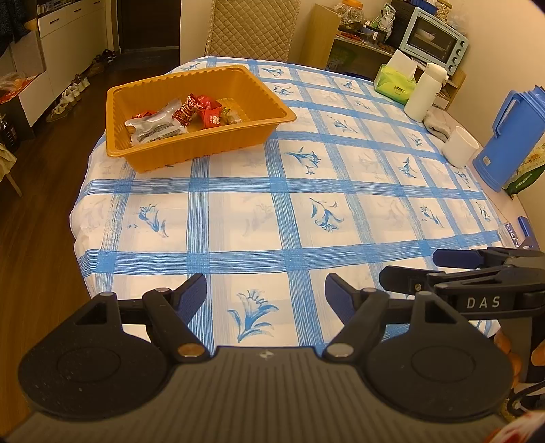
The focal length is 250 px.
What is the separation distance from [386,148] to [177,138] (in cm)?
41.4

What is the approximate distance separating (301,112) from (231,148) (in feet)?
0.661

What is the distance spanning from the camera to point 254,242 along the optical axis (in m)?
0.304

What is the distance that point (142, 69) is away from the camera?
2.049 metres

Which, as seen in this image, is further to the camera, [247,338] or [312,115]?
[312,115]

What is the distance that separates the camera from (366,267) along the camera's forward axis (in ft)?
1.011

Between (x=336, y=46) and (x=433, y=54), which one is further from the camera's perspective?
(x=336, y=46)

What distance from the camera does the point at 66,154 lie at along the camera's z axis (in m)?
1.265

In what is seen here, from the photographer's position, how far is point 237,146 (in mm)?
384

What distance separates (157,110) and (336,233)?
0.386m

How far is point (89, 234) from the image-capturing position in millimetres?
266

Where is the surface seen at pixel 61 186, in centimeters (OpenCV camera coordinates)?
(-120.1, -17.3, 112.8)

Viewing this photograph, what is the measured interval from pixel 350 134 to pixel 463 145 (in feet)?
1.014

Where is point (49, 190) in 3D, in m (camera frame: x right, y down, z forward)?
(-1.287, -0.151, 1.093)

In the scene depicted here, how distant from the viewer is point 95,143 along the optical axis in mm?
1360

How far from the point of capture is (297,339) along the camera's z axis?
0.802 ft

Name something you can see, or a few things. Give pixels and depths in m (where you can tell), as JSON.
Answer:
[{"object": "white flask", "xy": [425, 94], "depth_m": 0.546}, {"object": "white cup", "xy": [460, 147], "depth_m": 0.476}, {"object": "blue jug", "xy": [511, 136]}, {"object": "green tissue box", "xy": [393, 85], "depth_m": 0.631}, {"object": "orange plastic basket", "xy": [238, 135], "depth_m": 0.356}, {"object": "blue-checked tablecloth", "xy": [306, 211], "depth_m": 0.344}]

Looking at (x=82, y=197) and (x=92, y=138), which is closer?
(x=82, y=197)
